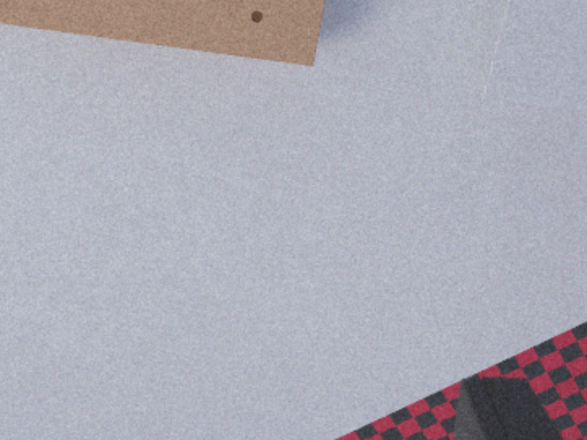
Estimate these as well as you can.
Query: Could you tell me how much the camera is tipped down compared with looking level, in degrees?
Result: Approx. 61 degrees.
